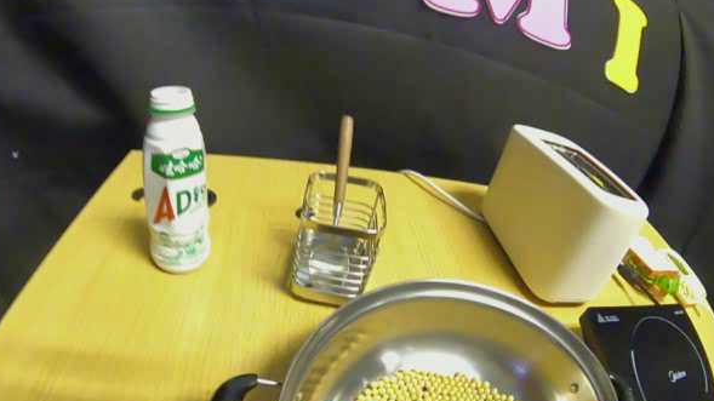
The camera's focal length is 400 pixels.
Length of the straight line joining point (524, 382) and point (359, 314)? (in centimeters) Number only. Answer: 18.4
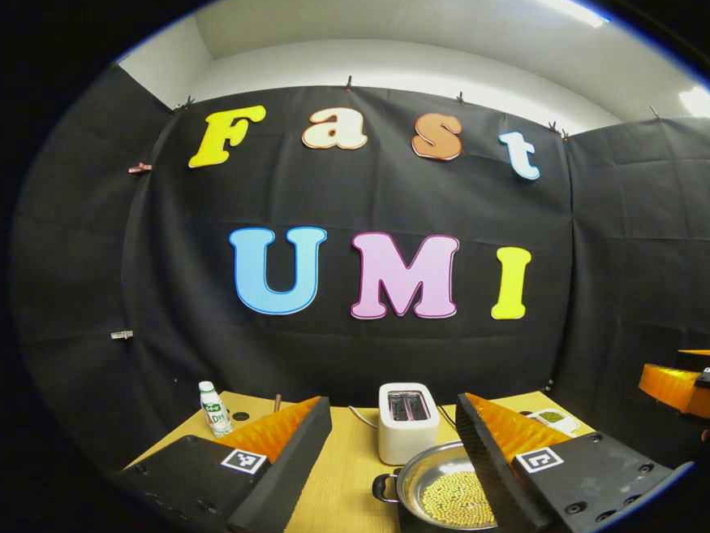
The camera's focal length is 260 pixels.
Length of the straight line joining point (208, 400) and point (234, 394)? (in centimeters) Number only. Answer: 33.6
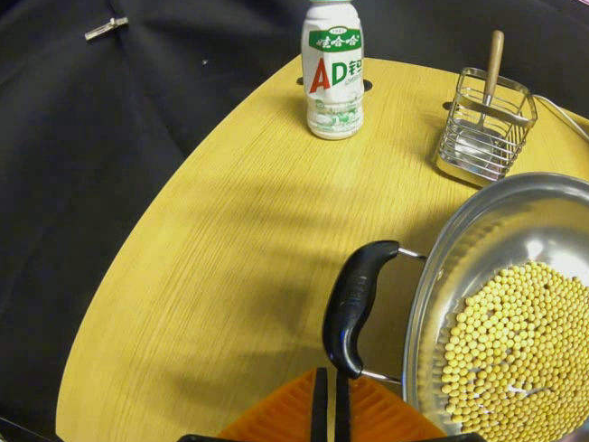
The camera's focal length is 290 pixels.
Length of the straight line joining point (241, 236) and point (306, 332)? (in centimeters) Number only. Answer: 10.2
